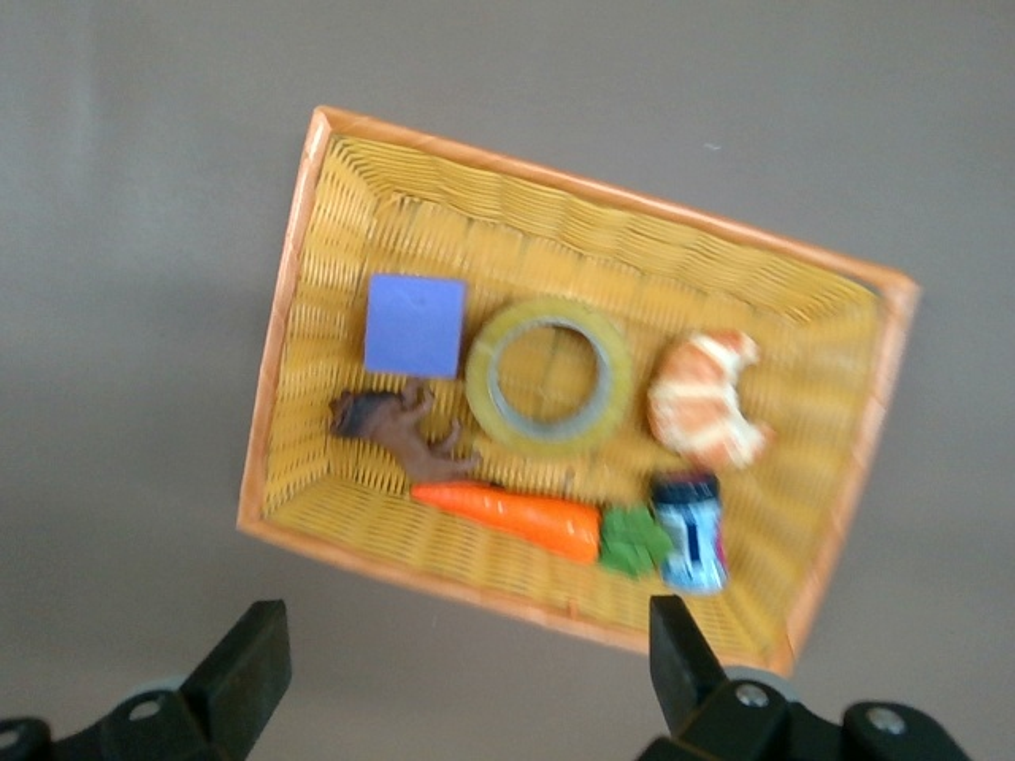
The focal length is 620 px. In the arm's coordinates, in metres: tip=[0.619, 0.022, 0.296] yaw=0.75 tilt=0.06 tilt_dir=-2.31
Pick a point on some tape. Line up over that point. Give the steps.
Tape: pixel (573, 435)
Going straight down, the gripper lands at: (514, 418)
Offset right in the picture: about 0.044 m
Offset up in the picture: about -0.013 m
Picture right, in the arm's axes = (cos(yaw), sin(yaw)) = (cos(0.75), sin(0.75)) = (0.732, 0.682)
Picture up, in the arm's axes = (-sin(yaw), cos(yaw)) = (-0.682, 0.732)
Move = offset right * picture right + offset up * picture up = 0.044 * (0.732, 0.682) + (-0.013) * (-0.682, 0.732) = (0.041, 0.020) m
Goal = tip + move = (0.619, 0.022) + (0.041, 0.020) = (0.660, 0.042) m
Length of the move = sqrt(0.041^2 + 0.020^2) = 0.046 m
Lined up already (within 0.02 m)? 0.046 >= 0.02, so no
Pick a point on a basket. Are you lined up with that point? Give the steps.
Basket: pixel (392, 198)
Going straight down, the gripper lands at: (514, 418)
Offset right in the picture: about -0.083 m
Offset up in the picture: about 0.157 m
Picture right, in the arm's axes = (cos(yaw), sin(yaw)) = (cos(0.75), sin(0.75)) = (0.732, 0.682)
Picture up, in the arm's axes = (-sin(yaw), cos(yaw)) = (-0.682, 0.732)
Move = offset right * picture right + offset up * picture up = -0.083 * (0.732, 0.682) + 0.157 * (-0.682, 0.732) = (-0.168, 0.058) m
Goal = tip + move = (0.619, 0.022) + (-0.168, 0.058) = (0.451, 0.080) m
Length of the move = sqrt((-0.168)^2 + 0.058^2) = 0.178 m
Lined up (within 0.02 m)? 0.178 >= 0.02, so no
